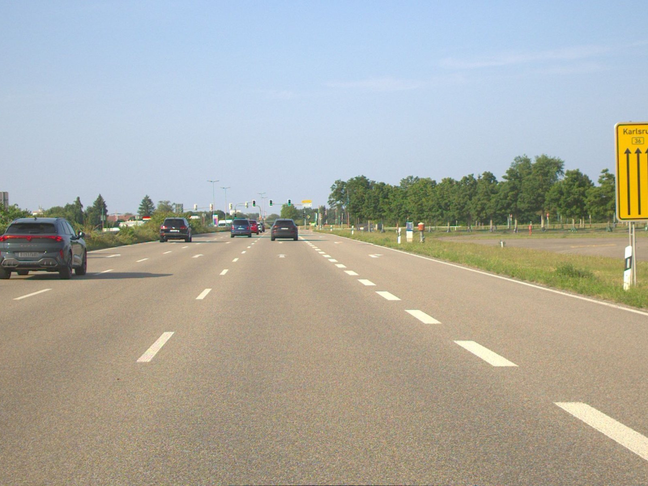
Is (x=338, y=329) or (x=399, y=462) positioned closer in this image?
(x=399, y=462)

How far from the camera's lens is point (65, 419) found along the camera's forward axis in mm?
10721

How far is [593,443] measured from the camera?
9.62 metres

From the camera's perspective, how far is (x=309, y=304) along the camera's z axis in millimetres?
25375

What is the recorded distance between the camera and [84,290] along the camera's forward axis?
29856 mm

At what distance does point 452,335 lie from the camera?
61.5 ft

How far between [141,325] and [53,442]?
10.3m

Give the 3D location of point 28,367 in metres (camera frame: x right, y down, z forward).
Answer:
(-3.08, 1.30, 14.50)

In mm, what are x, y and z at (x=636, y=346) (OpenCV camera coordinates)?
(3888, 1273, 17250)

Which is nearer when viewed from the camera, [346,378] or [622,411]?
[622,411]

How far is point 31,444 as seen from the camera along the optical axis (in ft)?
31.4

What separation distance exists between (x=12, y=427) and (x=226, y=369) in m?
4.28

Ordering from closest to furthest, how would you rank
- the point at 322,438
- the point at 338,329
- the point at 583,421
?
the point at 322,438 < the point at 583,421 < the point at 338,329

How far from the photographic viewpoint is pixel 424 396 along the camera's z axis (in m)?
12.1

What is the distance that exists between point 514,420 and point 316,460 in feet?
7.29

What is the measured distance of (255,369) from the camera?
14.4 m

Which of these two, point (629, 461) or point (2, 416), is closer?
point (629, 461)

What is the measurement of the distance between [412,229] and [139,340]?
60055 mm

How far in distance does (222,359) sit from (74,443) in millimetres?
5704

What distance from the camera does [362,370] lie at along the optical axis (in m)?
14.3

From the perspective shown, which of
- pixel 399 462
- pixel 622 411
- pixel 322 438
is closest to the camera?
pixel 399 462

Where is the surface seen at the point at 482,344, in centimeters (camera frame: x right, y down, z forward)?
(197, 125, 1728)

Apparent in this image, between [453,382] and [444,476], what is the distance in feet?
15.7
